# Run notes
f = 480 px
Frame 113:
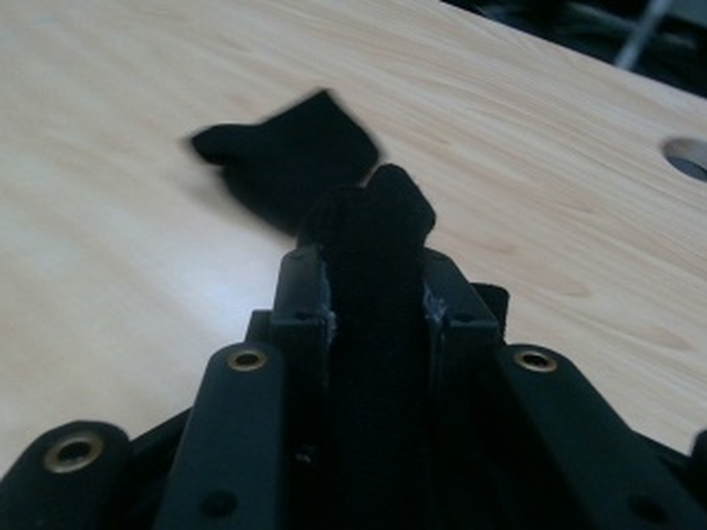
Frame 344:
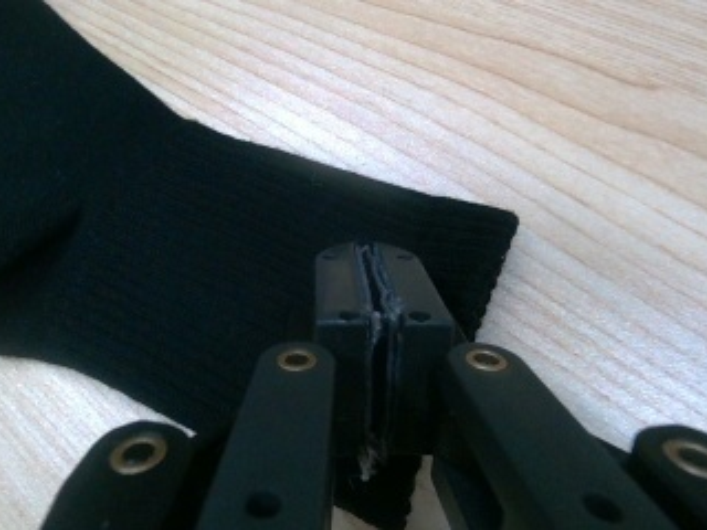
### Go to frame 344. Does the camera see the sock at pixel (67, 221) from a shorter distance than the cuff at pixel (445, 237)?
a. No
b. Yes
a

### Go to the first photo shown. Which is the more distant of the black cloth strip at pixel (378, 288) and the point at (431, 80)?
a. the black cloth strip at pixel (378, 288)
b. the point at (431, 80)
b

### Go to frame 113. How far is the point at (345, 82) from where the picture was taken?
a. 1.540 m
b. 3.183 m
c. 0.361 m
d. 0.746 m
c

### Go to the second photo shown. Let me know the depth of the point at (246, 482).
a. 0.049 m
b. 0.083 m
a

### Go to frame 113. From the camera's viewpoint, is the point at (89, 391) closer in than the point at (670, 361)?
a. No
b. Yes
b

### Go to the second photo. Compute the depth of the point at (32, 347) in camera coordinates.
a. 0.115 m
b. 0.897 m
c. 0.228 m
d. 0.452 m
a

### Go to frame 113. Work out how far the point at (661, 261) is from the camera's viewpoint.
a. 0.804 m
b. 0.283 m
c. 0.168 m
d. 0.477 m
b

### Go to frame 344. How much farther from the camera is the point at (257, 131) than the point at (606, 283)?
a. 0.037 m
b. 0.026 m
b

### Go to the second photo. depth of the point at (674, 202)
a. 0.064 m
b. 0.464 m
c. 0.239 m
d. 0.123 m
d

